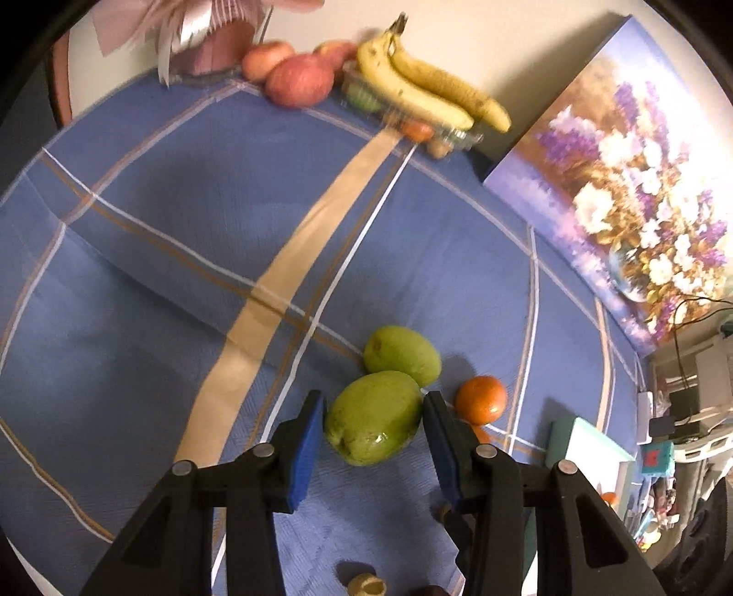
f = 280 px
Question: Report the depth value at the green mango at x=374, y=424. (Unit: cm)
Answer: 9.9 centimeters

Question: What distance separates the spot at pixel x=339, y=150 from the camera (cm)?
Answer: 23.8 centimeters

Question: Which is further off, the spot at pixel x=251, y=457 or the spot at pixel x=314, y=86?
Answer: the spot at pixel x=314, y=86

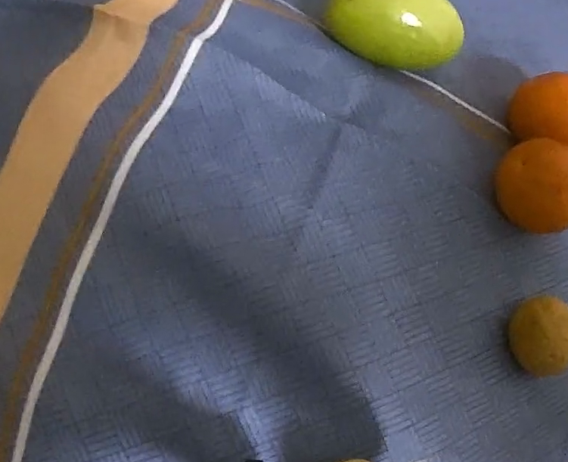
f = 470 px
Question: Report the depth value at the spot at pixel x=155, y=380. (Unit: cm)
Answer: 12.1 centimeters

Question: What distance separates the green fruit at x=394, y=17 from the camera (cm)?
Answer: 14.4 centimeters

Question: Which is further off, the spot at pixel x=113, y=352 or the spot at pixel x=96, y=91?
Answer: the spot at pixel x=96, y=91

